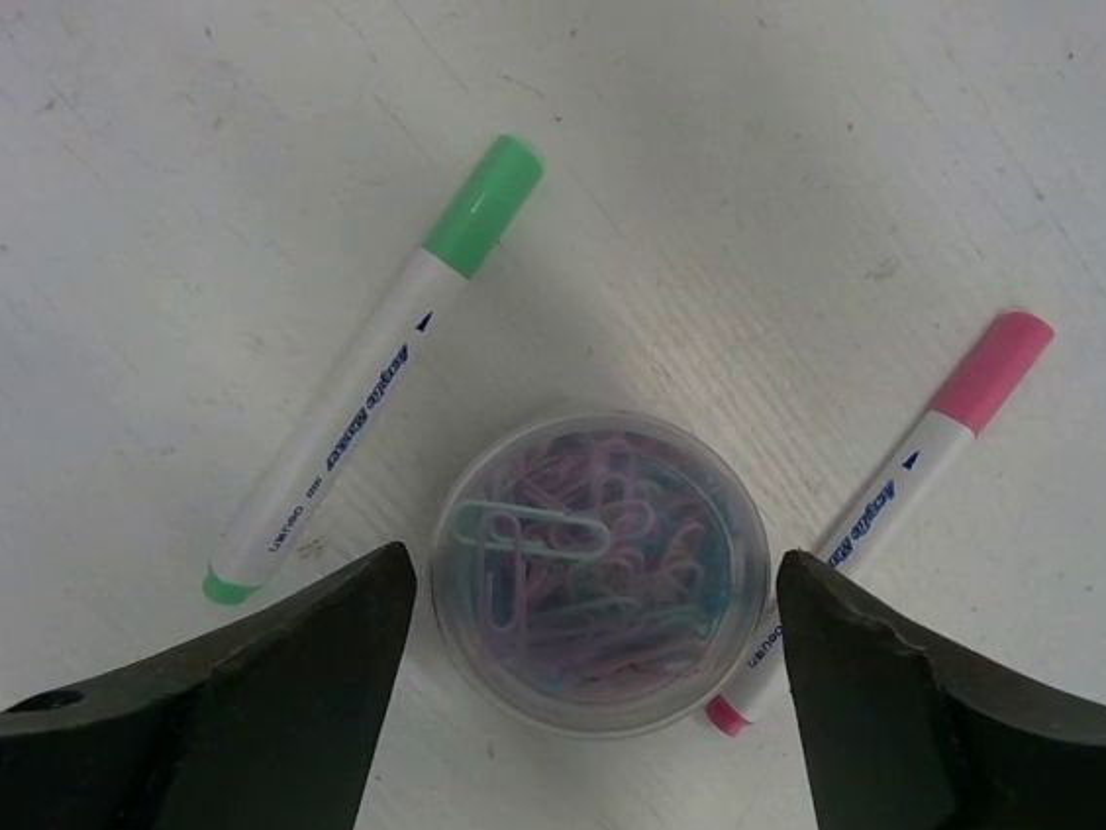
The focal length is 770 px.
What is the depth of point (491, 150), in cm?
16.8
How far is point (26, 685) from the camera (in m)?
0.182
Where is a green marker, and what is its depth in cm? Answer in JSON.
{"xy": [293, 489], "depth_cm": 17.3}
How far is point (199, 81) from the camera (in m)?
0.165
